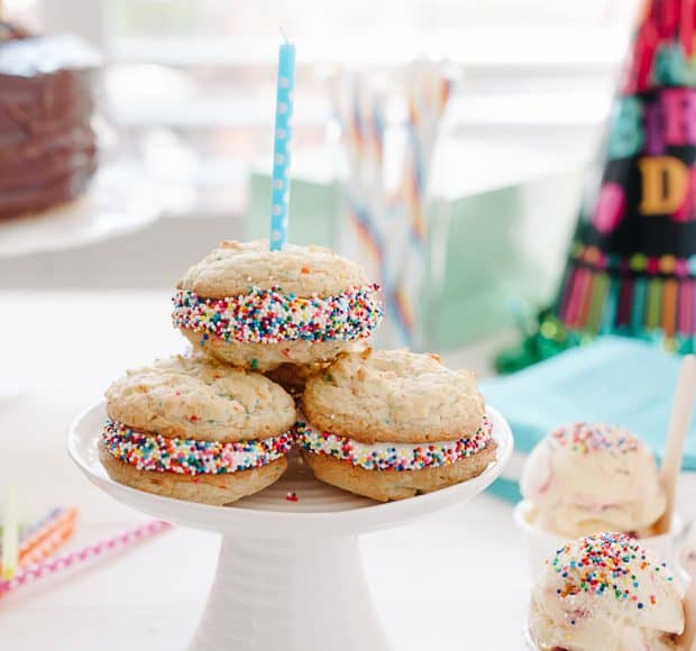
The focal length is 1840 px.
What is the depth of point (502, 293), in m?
1.013
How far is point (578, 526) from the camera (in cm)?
66.4
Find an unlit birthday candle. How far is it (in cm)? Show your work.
Pixel: (282, 147)
Endpoints: (277, 248), (286, 39)
Apparent size = √((286 - 277)² + (248 - 39)²) = 209 px
Physical size ≈ 6.7 cm
Distance from the camera = focal length × physical size / apparent size = 1840 × 6.7 / 209 = 59.0 cm
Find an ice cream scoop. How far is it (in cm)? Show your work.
Pixel: (605, 598)
Endpoints: (532, 596), (680, 601)
Apparent size = √((680 - 532)² + (601 - 596)²) = 148 px
Physical size ≈ 4.6 cm
Distance from the camera = focal length × physical size / apparent size = 1840 × 4.6 / 148 = 57.2 cm
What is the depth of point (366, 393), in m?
0.564
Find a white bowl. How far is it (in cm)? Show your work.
Pixel: (553, 542)
Endpoints: (522, 538), (675, 547)
Apparent size = √((675 - 522)² + (547 - 538)²) = 153 px
Physical size ≈ 5.5 cm
Distance from the camera = focal length × physical size / apparent size = 1840 × 5.5 / 153 = 66.1 cm
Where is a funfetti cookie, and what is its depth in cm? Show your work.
Pixel: (274, 304)
Endpoints: (175, 304), (379, 306)
Apparent size = √((379 - 175)² + (306 - 304)²) = 204 px
Physical size ≈ 6.2 cm
Distance from the camera = focal length × physical size / apparent size = 1840 × 6.2 / 204 = 55.9 cm
